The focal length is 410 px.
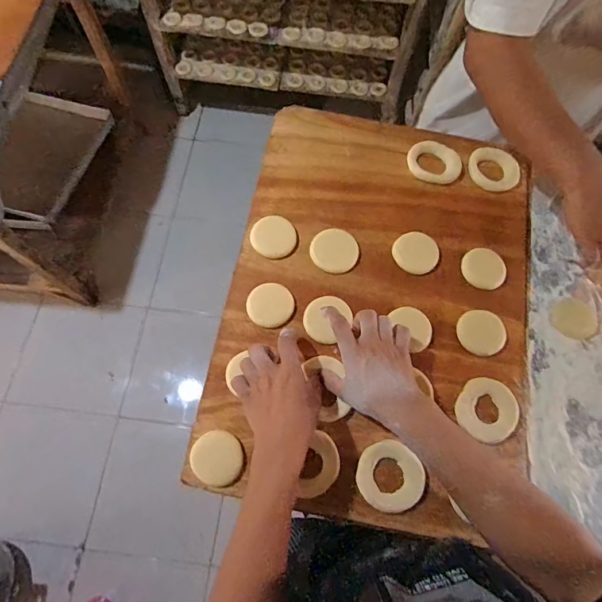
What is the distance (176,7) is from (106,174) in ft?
2.138

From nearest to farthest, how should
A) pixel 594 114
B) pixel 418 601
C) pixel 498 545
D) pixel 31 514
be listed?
pixel 418 601 → pixel 498 545 → pixel 594 114 → pixel 31 514

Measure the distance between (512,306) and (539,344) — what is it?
70mm

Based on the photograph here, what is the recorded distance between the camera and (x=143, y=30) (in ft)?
5.082

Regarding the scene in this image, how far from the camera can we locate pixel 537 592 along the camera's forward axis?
14.49 inches

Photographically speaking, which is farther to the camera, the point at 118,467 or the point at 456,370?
the point at 118,467

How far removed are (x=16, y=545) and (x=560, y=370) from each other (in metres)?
1.558

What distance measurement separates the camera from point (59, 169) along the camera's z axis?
1488 millimetres

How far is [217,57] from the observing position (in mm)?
1623

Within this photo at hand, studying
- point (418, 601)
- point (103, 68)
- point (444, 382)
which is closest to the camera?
point (418, 601)

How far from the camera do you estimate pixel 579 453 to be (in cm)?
55.6

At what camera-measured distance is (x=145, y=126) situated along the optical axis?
1696mm

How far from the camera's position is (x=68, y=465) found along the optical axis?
1.410 metres

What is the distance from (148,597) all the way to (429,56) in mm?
2145

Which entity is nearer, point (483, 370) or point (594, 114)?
point (483, 370)

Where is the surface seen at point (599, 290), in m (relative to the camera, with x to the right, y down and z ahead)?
(0.463, -0.017, 0.633)

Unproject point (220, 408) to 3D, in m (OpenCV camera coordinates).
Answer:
(-0.106, 0.141, 0.537)

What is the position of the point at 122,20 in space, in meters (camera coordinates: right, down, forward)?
(-0.664, -1.038, 1.511)

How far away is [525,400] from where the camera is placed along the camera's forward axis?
0.563 metres

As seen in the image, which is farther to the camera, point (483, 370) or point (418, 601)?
point (483, 370)

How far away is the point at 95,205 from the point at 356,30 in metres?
1.179

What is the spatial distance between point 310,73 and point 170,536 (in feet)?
6.124

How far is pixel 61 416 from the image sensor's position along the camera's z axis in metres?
1.474
